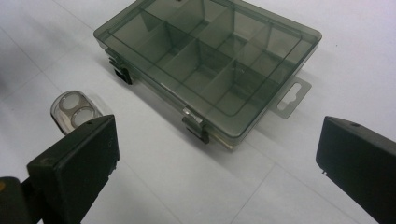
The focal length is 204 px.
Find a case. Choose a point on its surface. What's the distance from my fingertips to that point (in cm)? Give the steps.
Where the fingertips would meet: pixel (213, 123), depth ≈ 11.2 cm
Case: pixel (75, 109), depth ≈ 21.9 cm
Forward = object depth - fingertip depth = 21.9 - 11.2 = 10.7 cm
Right of the fingertips ≈ -14.1 cm
Down from the fingertips ≈ -0.9 cm
Distance = sqrt(forward^2 + right^2 + down^2) = sqrt(10.7^2 + (-14.1)^2 + (-0.9)^2) = 17.7 cm
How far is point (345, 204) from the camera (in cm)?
16.2
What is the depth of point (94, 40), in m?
0.292
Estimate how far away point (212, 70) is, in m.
0.236
